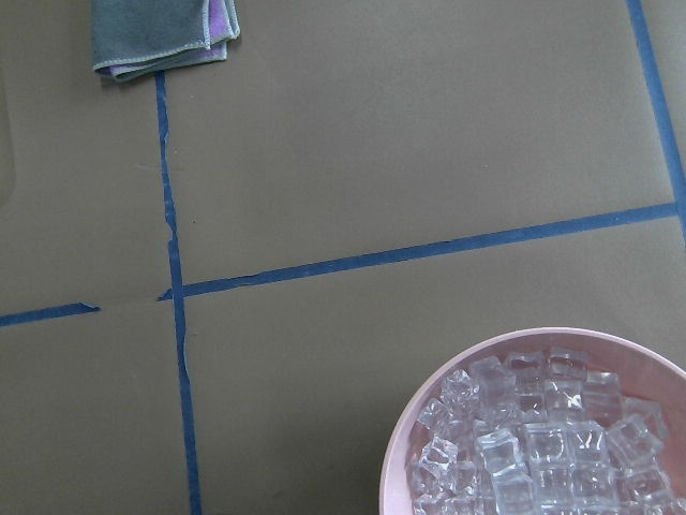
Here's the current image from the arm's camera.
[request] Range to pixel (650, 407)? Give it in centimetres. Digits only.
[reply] 30.9
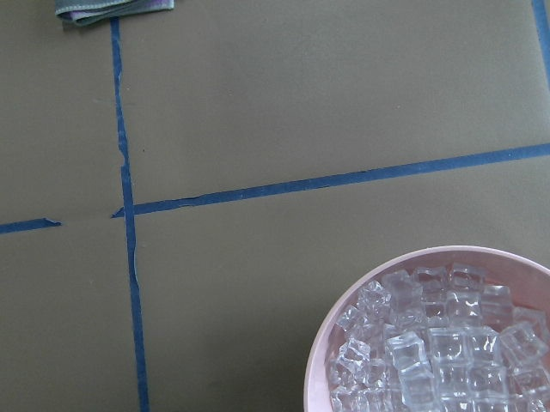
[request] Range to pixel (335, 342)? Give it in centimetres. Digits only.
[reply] 30.5
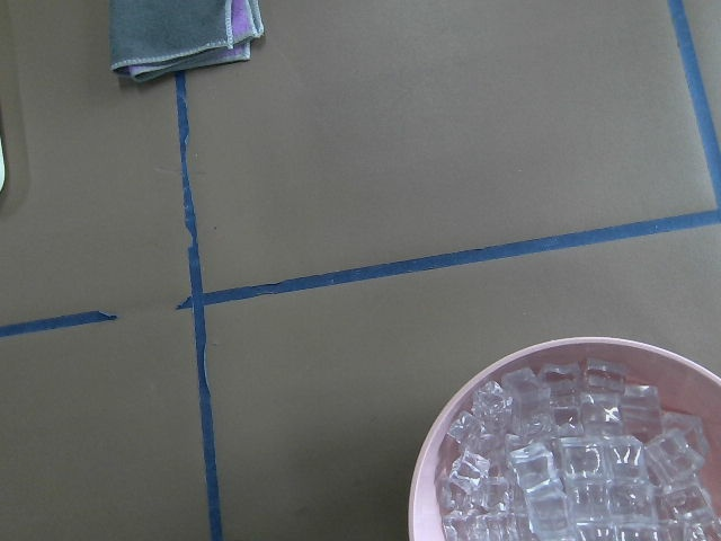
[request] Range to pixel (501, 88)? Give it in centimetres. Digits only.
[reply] 41.0
